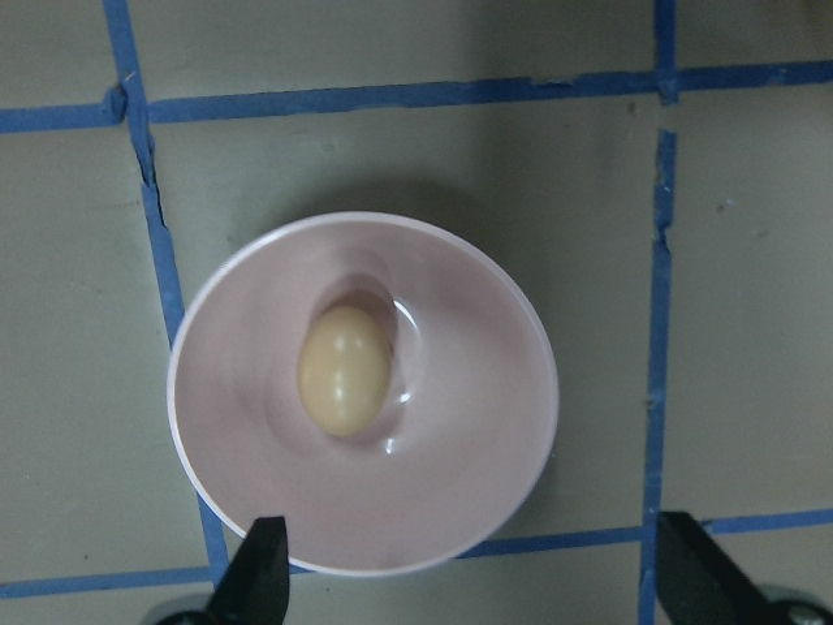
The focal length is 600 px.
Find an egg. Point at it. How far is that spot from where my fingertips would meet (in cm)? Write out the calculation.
Where the fingertips would meet: pixel (466, 531), depth: about 16.0 cm
Egg: pixel (345, 352), depth: about 25.9 cm
Ahead = object depth - fingertip depth = 25.9 - 16.0 = 9.9 cm
Right of the fingertips: about -4.4 cm
Down from the fingertips: about -4.1 cm
Distance = sqrt(ahead^2 + right^2 + down^2) = sqrt(9.9^2 + (-4.4)^2 + (-4.1)^2) = 11.6 cm
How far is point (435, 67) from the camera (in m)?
0.27
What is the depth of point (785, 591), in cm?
36.1
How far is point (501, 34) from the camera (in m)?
0.27
